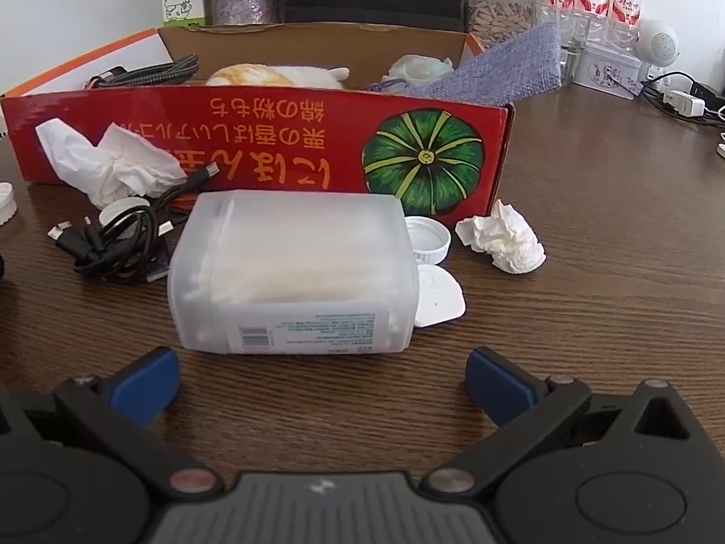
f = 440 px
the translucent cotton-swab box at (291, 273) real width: 83mm
